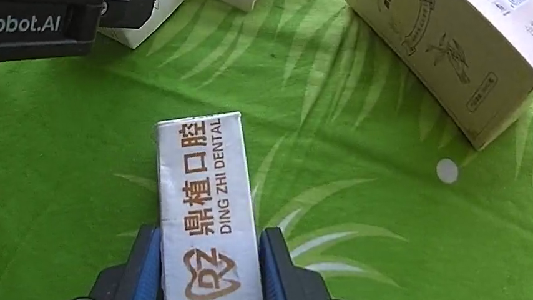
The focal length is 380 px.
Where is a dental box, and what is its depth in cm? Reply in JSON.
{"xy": [210, 232], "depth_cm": 11.5}
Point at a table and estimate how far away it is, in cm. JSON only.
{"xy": [362, 184], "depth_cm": 13.2}
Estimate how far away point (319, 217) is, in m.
0.129
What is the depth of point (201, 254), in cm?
11.2
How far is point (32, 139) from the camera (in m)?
0.160
